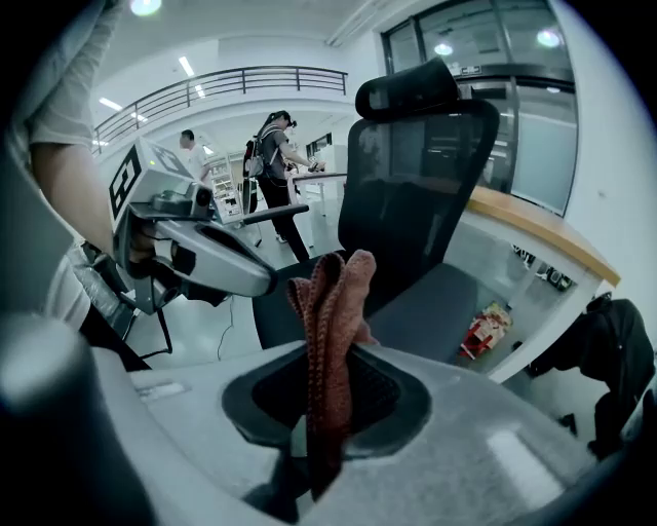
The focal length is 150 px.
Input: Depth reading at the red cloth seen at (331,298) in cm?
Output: 9
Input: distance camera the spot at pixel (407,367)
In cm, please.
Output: 6
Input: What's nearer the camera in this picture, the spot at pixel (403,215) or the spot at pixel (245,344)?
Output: spot at pixel (403,215)
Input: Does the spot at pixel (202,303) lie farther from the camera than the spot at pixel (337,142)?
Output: no
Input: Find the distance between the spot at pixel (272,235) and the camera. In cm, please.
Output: 216
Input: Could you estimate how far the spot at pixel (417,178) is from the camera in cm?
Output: 36
